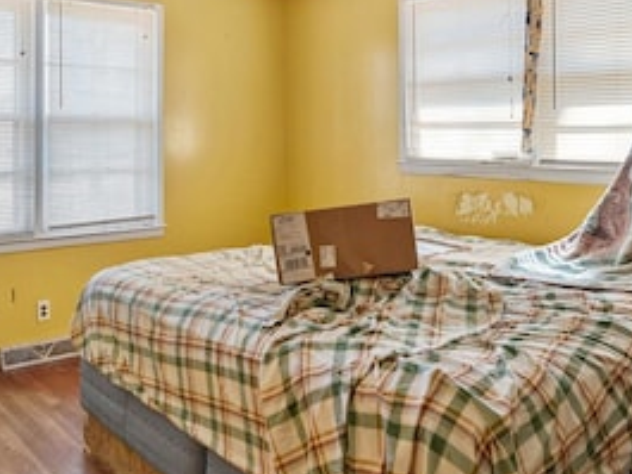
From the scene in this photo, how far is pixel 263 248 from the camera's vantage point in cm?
347

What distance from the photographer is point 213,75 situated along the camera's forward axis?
4736 millimetres

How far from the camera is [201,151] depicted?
4753 mm

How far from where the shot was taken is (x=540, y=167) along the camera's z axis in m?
3.68

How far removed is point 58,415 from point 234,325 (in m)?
1.69

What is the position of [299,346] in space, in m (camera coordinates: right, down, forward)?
(-0.05, 0.28, 1.93)

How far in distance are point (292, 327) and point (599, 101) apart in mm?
2170

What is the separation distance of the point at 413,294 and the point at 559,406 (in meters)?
0.75

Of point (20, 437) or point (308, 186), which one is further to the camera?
point (308, 186)

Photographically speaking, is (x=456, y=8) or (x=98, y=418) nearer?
(x=98, y=418)

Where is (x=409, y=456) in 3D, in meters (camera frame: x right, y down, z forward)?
(0.19, 0.45, 1.55)

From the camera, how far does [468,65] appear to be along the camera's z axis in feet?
13.0

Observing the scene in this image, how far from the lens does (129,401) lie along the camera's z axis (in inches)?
103

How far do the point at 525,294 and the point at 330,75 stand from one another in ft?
8.99

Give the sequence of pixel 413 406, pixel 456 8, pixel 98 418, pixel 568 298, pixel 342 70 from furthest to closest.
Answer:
pixel 342 70 > pixel 456 8 > pixel 98 418 > pixel 568 298 > pixel 413 406

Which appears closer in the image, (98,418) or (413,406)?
(413,406)

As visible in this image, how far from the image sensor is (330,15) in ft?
15.5

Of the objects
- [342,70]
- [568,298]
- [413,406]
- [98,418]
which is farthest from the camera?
[342,70]

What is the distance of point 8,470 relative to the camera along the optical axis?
288 centimetres

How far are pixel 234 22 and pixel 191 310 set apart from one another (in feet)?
10.1

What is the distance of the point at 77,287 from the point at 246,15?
223 centimetres

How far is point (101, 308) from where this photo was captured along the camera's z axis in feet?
8.91

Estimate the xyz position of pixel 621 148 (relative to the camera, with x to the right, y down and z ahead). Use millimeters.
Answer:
(1450, -439, 3357)
